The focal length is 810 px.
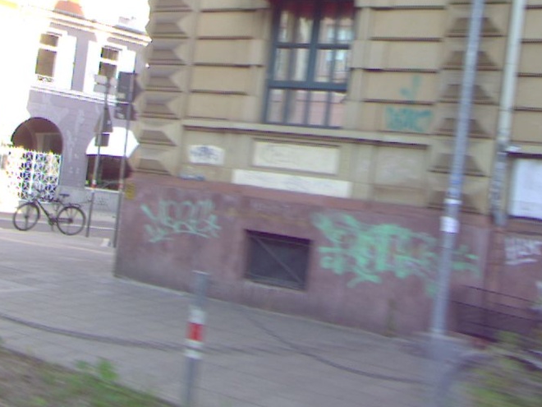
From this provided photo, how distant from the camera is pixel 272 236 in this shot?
9.26 m

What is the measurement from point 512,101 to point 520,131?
0.30m

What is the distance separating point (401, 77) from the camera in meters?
8.52

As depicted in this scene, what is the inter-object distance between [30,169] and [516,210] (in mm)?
31365

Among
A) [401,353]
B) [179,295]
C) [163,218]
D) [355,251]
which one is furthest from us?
[163,218]

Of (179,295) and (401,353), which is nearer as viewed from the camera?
(401,353)

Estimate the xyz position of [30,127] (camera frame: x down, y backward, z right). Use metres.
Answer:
(-3.61, -39.93, -11.74)

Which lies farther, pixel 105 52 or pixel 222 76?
pixel 105 52

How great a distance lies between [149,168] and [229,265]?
1689 mm

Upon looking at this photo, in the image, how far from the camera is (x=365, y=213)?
8.46 m

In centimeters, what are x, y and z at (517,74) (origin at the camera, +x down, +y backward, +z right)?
(-121, -788, 241)

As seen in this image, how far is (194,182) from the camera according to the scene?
9.75 meters

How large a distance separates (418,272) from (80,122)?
3116 centimetres

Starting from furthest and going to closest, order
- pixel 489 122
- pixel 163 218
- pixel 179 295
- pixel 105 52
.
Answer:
pixel 105 52
pixel 163 218
pixel 179 295
pixel 489 122

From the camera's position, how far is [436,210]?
8120 millimetres

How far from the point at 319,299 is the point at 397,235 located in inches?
43.9

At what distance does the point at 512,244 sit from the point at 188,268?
3815mm

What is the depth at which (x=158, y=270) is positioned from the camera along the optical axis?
32.3 ft

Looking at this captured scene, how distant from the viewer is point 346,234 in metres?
8.53

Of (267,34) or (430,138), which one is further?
(267,34)

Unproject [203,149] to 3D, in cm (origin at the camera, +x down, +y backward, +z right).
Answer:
(-63, -989, -83)

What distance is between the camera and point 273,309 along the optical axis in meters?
8.96

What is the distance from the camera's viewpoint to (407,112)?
333 inches
